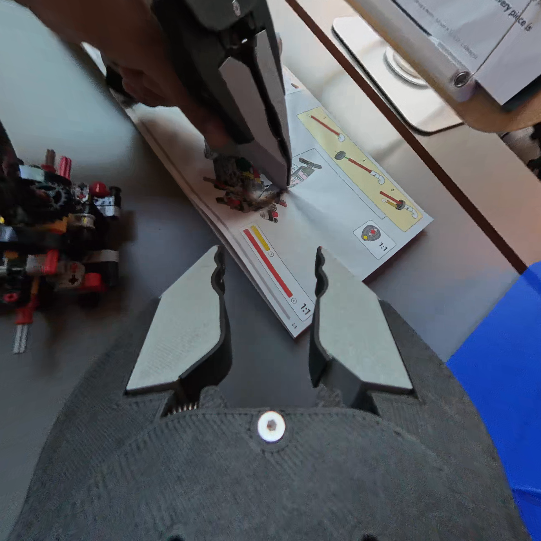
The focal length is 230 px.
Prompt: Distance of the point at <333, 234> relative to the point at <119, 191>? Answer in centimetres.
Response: about 17.2 cm

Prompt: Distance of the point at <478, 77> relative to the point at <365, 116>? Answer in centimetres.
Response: about 10.4 cm

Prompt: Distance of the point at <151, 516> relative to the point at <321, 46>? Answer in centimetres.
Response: about 44.7 cm

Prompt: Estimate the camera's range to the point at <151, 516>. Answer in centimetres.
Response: about 3.8 cm

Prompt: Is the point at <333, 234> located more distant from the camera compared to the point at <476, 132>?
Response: nope

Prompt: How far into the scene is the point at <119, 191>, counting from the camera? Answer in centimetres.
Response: about 16.0 cm

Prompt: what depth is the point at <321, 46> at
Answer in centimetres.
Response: about 30.8 cm

